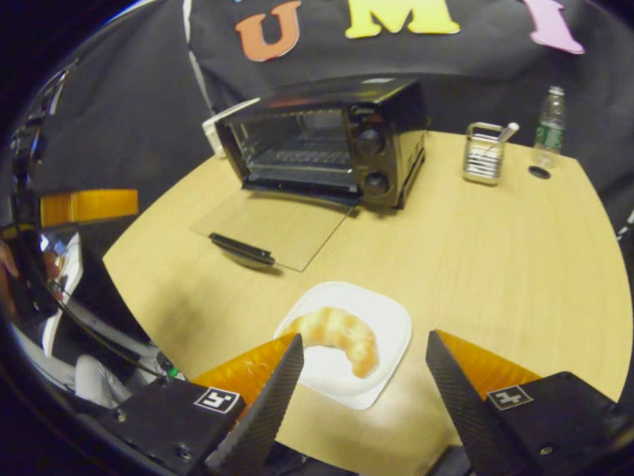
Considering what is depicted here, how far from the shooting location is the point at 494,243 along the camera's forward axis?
28.8cm

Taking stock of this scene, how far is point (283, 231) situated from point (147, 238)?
1.437 feet

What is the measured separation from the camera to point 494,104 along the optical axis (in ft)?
1.589

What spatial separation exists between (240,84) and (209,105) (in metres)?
0.161

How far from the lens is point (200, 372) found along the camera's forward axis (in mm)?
270

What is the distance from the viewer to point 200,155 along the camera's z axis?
3.222 feet

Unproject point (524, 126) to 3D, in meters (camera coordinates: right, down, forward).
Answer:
(0.582, -0.386, 0.466)

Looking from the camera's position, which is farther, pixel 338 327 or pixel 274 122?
pixel 274 122

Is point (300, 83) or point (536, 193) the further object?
point (300, 83)

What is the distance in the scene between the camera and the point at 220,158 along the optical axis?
31.62 inches

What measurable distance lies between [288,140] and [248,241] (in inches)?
12.15

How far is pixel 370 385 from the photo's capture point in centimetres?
20.7

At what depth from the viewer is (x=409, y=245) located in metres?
0.334

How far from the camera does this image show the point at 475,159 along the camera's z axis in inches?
15.01

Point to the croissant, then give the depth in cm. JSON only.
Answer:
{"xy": [338, 338], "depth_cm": 23.7}

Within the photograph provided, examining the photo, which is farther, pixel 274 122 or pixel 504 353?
pixel 274 122

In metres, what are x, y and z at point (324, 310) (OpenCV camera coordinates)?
(0.006, 0.089, 0.264)

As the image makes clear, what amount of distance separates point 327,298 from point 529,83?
80.7 cm
